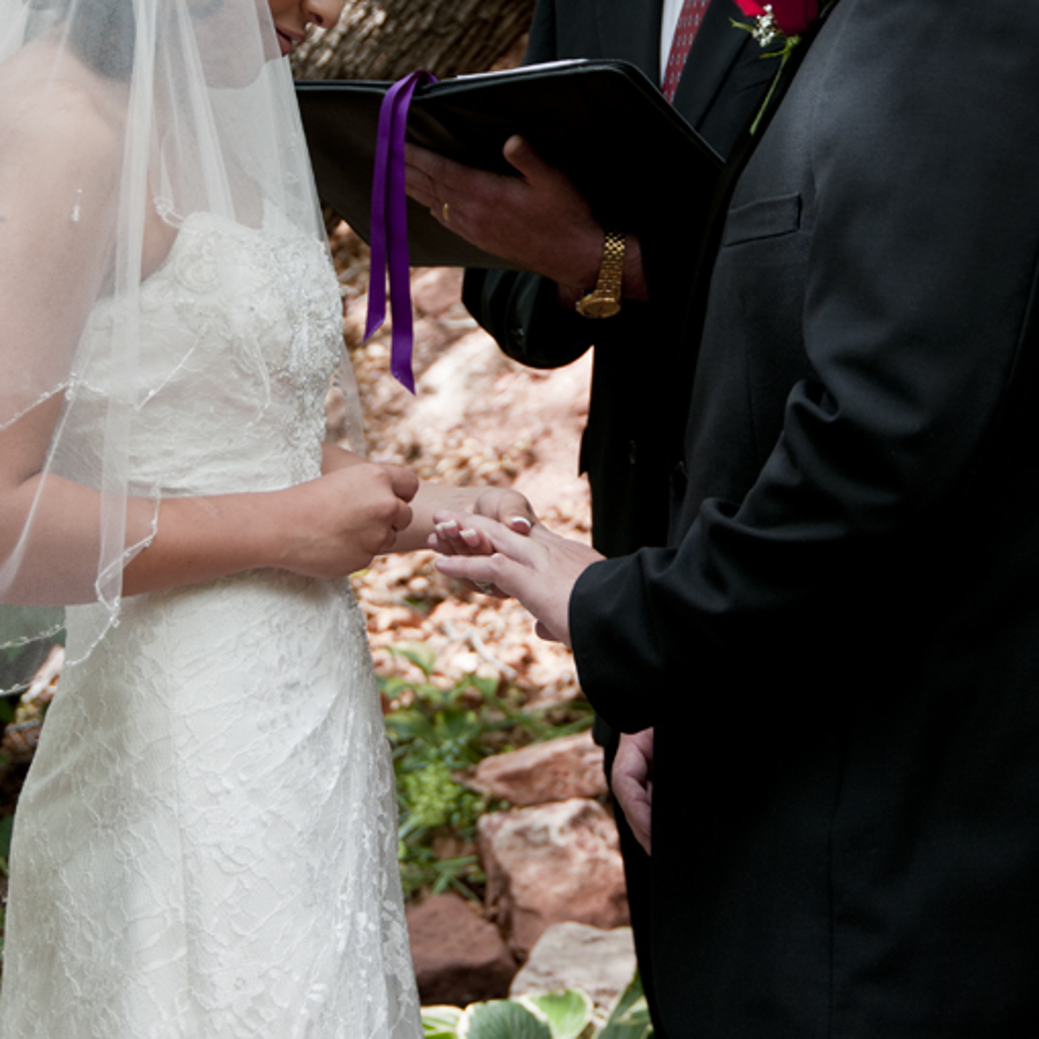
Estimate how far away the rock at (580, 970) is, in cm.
368.6
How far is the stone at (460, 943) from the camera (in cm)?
384.8
